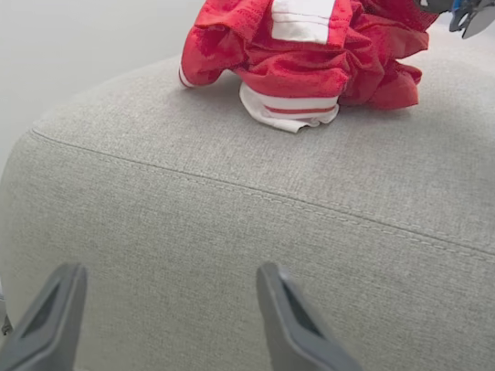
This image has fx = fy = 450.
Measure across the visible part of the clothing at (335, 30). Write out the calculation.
Physical size: about 17.4 cm
Opposite edges: (190, 30), (425, 30)
Apparent size = 425 - 190 = 235 px
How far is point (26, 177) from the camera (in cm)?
37.6
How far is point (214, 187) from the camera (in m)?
0.305
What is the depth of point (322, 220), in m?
0.277
